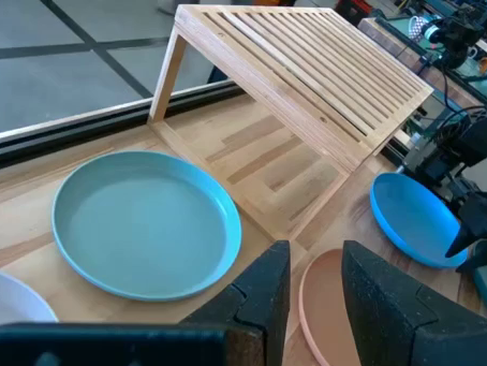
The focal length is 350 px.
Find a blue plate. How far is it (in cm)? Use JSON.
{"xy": [147, 223], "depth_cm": 37.2}
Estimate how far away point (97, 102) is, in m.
1.684
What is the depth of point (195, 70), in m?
2.057
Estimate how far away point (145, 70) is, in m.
2.050
